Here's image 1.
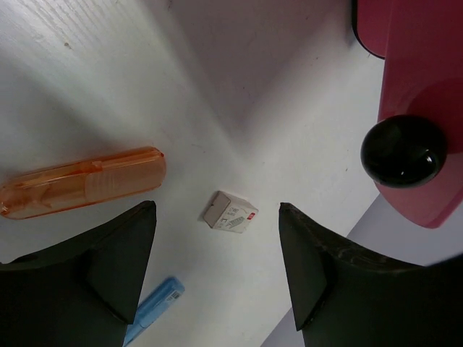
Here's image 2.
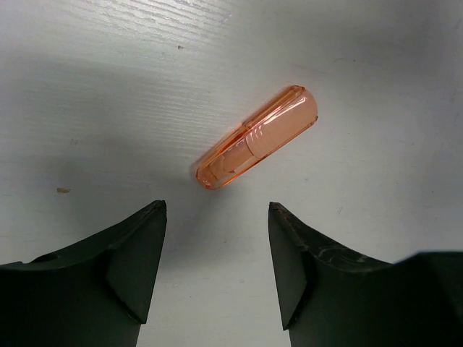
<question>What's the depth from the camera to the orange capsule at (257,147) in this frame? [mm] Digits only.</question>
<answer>170</answer>
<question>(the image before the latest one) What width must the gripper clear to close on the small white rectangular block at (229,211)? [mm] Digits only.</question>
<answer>35</answer>
